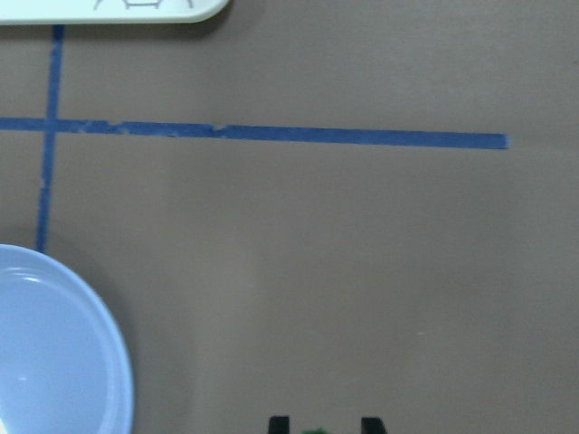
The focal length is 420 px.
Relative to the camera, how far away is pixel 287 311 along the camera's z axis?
28.2 centimetres

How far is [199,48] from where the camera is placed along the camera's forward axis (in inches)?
11.83

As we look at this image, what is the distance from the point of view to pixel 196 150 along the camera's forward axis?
298 millimetres

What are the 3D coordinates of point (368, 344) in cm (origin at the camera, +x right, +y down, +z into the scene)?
(5.1, 8.4, 27.2)

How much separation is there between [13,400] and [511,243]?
1.202 ft

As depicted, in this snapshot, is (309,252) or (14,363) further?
(14,363)

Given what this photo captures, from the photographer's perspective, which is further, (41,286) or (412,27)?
(41,286)

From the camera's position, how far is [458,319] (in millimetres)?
263

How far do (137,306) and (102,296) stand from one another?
28mm

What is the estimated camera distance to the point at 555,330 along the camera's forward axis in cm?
25.4

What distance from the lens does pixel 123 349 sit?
0.926 ft

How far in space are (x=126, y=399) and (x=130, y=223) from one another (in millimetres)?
121

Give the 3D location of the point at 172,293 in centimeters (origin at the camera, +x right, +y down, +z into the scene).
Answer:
(-8.3, 5.5, 29.5)

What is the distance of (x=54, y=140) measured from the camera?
0.317m

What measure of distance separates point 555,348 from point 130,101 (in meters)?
0.328

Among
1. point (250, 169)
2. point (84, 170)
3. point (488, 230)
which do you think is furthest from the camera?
point (84, 170)

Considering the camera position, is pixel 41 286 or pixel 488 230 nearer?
pixel 488 230

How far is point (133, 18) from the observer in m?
0.300

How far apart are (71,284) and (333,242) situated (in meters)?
0.187

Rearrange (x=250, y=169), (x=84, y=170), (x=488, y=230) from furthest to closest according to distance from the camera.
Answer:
1. (x=84, y=170)
2. (x=250, y=169)
3. (x=488, y=230)

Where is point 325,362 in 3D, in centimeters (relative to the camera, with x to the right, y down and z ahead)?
(2.3, 9.7, 27.6)

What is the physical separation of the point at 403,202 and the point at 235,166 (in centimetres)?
11.6

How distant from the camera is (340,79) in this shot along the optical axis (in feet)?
0.928
